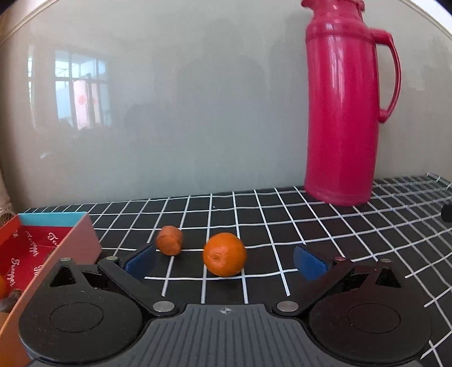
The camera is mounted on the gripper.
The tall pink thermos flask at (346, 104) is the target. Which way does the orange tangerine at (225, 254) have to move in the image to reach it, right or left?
right

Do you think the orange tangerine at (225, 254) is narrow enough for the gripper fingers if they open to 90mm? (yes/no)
Yes

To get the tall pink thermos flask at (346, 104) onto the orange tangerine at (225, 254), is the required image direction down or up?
down

